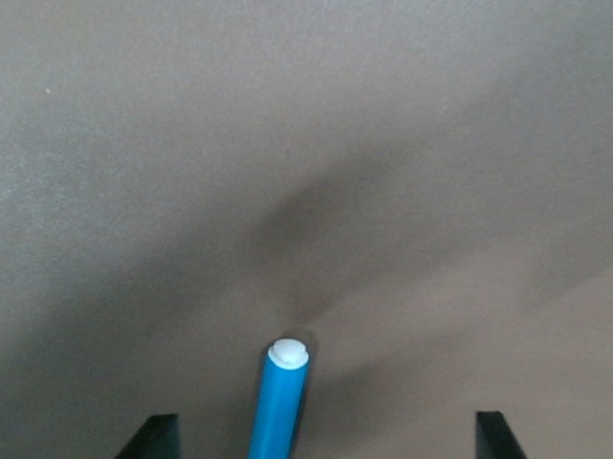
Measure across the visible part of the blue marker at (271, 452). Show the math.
Actual size ≈ 1.5 cm
Endpoints: (250, 448), (288, 455)
Apparent size = √((288 − 250)² + (455 − 448)²) = 39 px
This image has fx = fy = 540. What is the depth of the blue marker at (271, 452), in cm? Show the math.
Distance = focal length × actual size ÷ apparent size = 540 × 1.5 ÷ 39 = 20.8 cm
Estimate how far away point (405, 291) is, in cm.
20.6
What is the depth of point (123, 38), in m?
0.17
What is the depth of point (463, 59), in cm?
18.0
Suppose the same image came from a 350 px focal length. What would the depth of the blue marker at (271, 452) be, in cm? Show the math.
Distance = focal length × actual size ÷ apparent size = 350 × 1.5 ÷ 39 = 13.5 cm
